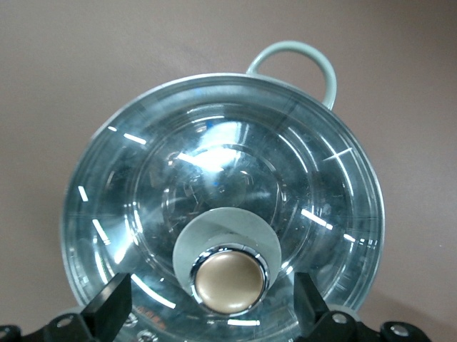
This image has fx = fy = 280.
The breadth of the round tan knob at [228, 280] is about 37 mm.
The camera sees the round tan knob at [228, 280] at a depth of 149 mm.
